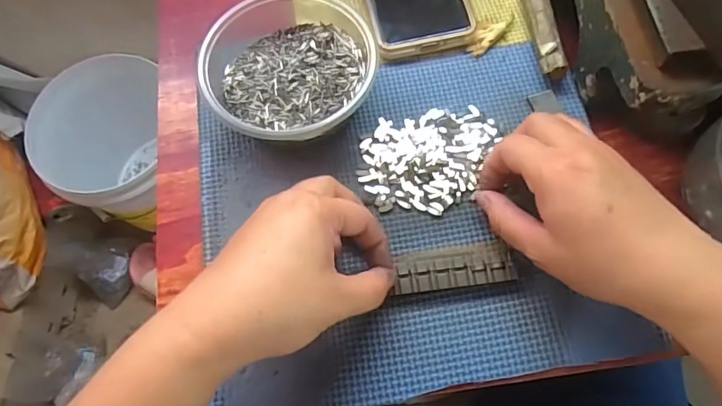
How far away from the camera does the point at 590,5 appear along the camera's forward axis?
0.319 m

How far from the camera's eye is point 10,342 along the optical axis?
81.6 centimetres

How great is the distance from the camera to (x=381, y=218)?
1.042 ft

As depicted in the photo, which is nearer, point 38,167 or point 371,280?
point 371,280

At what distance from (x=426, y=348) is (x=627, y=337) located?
125 mm

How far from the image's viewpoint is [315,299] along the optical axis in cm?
22.3

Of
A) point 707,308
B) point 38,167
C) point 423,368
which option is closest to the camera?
point 707,308

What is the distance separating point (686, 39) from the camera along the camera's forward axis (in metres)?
0.268

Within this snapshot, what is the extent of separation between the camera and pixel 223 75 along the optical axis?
0.341 m

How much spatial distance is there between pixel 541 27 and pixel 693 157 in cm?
13.7

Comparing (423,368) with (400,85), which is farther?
(400,85)

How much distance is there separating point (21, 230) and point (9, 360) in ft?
0.764

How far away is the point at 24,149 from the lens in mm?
811

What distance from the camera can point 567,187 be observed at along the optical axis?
241 millimetres

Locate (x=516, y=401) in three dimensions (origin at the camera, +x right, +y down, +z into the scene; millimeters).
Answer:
(147, 188, 448)

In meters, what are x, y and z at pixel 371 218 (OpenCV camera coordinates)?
(0.007, 0.009, 0.278)

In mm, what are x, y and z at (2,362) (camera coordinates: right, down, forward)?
(-610, 273, 813)

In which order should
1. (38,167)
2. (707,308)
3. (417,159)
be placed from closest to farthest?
1. (707,308)
2. (417,159)
3. (38,167)

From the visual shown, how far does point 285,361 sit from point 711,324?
0.729 ft

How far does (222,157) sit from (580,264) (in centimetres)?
24.0

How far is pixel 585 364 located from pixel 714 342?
7.5 cm

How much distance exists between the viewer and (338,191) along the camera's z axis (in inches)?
11.63

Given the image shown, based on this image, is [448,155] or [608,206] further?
[448,155]
